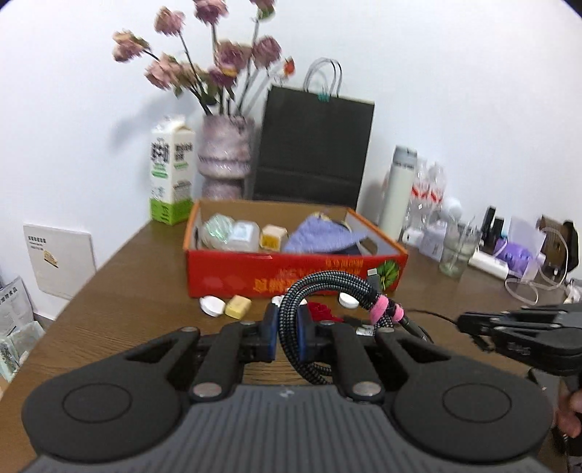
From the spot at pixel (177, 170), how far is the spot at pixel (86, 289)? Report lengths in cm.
30.6 cm

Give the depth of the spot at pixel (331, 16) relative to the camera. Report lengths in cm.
54.1 cm

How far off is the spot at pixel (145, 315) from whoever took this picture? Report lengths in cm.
29.0 cm

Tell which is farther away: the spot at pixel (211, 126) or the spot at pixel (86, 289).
The spot at pixel (211, 126)

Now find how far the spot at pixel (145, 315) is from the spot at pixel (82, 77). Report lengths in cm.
82.0 cm

